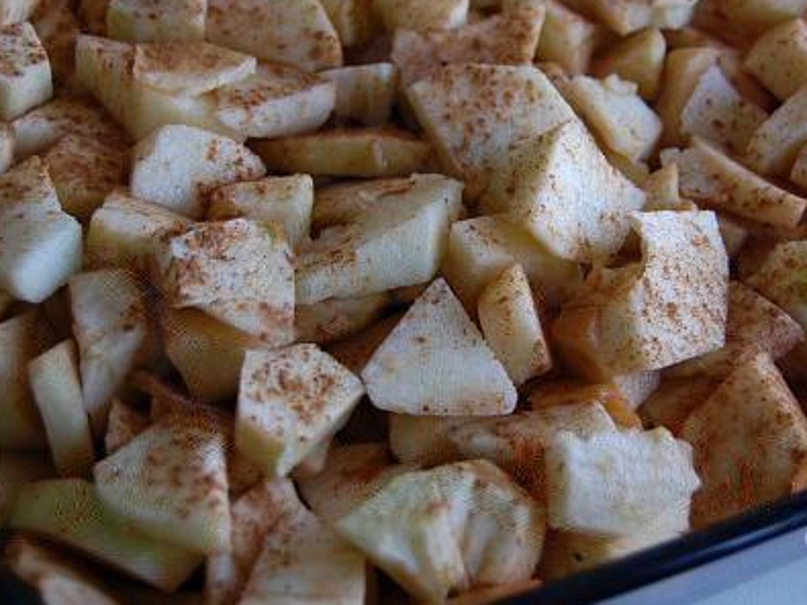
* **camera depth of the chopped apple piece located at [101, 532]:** 29 centimeters
